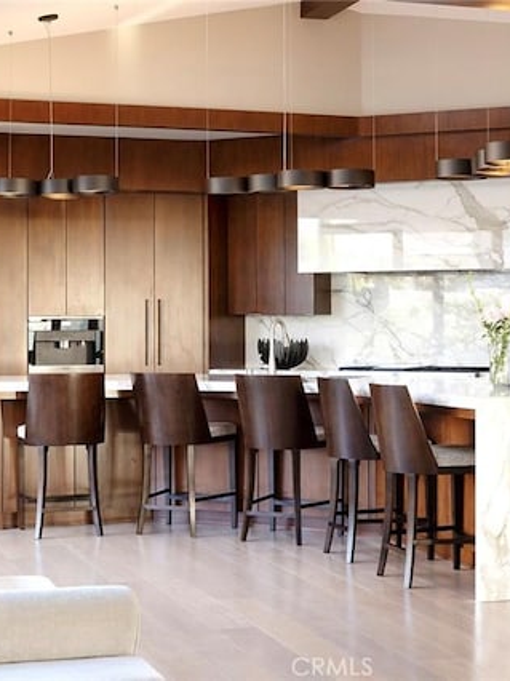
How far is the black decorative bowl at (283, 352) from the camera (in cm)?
1050.8
